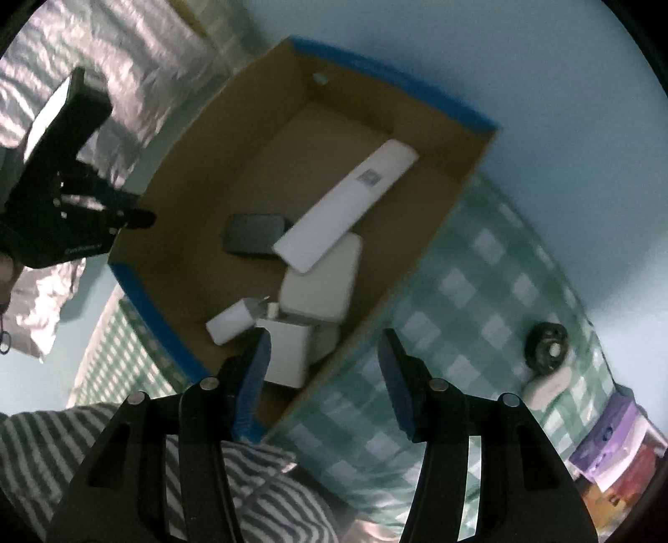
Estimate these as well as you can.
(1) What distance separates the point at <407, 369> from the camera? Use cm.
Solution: 8.4 cm
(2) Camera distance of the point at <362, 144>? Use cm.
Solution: 27.4 cm
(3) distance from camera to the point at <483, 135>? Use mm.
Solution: 161 mm
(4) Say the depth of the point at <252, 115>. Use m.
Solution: 0.240 m
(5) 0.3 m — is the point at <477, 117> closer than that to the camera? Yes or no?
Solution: yes
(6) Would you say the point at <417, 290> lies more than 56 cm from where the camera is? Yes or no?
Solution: no
